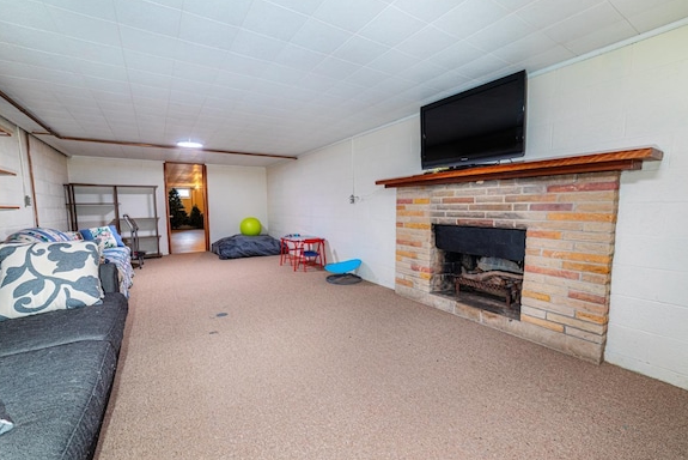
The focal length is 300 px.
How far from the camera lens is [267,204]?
804cm

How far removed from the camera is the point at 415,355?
2260 millimetres

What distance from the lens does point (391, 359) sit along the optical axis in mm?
2184

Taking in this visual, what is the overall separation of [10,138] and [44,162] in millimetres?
1348

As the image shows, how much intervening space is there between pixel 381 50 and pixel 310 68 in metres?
0.58

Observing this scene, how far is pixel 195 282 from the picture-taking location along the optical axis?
14.3 ft

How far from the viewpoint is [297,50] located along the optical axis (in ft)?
7.17

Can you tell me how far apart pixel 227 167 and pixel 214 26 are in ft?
19.3

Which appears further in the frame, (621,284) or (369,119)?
(369,119)

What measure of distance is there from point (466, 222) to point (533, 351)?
1.25 metres

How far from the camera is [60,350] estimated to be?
1.36 meters

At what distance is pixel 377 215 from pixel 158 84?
2.86m

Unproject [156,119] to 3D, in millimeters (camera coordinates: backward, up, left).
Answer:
(-3647, 1338, 2286)

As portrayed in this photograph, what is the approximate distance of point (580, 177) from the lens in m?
2.26

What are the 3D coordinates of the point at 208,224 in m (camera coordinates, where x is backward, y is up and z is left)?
(-7.31, 0.12, 3.32)

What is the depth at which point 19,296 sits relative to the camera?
1.73 metres

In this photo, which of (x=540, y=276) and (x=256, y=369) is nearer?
(x=256, y=369)

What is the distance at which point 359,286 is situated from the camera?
4.14 metres

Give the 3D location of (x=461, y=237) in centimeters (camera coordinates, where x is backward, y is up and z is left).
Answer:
(-316, -9, -120)

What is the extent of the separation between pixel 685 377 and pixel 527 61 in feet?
7.77

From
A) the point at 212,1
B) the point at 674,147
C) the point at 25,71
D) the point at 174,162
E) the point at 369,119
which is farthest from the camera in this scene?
the point at 174,162

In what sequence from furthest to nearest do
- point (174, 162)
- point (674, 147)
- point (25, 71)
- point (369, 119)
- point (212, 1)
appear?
point (174, 162)
point (369, 119)
point (25, 71)
point (674, 147)
point (212, 1)

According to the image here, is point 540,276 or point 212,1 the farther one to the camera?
point 540,276
